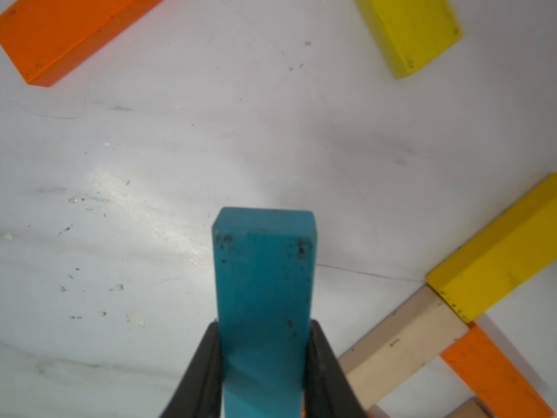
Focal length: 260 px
The point at (x=422, y=32) appears at a camera distance of 11.9 centimetres.
Looking through the camera, the point at (x=483, y=190) is about 15.8 centimetres away.
The point at (x=521, y=280) has a depth from the camera of 15.9 centimetres.
Of the pair the point at (x=193, y=390) and the point at (x=104, y=251), the one farther out is the point at (x=104, y=251).
Checking the point at (x=21, y=117) against the point at (x=437, y=329), the one with less depth is the point at (x=21, y=117).
Between the point at (x=422, y=32) and the point at (x=21, y=117), the distance is 21.3 centimetres.
